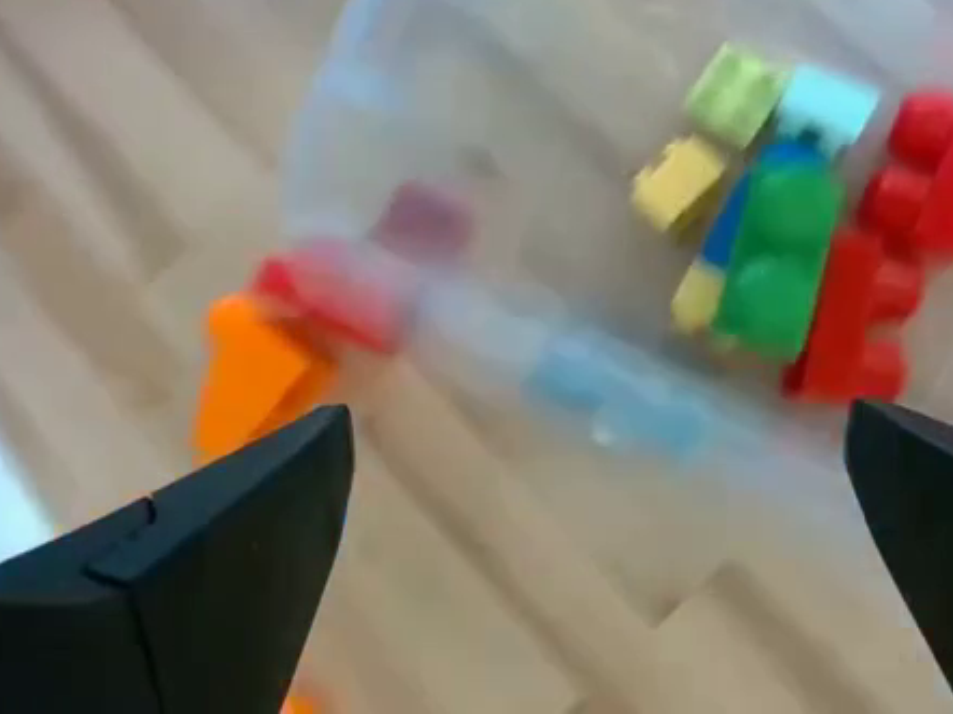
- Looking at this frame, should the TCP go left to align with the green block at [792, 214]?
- no
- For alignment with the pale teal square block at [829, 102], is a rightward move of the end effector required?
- yes
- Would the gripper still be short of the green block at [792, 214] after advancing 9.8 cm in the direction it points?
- yes
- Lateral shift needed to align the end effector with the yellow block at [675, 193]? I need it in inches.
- I'd say 1.5 in to the right.
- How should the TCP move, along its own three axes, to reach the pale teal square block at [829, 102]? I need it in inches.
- It's 3.7 in to the right, 1.6 in up and 7.1 in forward in the gripper's frame.
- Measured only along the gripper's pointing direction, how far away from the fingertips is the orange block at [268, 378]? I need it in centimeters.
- About 17.8 cm.
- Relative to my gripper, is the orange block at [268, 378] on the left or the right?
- Easy: left.
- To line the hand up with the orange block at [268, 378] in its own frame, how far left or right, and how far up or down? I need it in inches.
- To line the gripper up with the orange block at [268, 378] in its own frame, it should move 5.2 in to the left and 2.8 in down.
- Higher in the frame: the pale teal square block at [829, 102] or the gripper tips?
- In the frame, the pale teal square block at [829, 102] appears higher than the gripper tips.
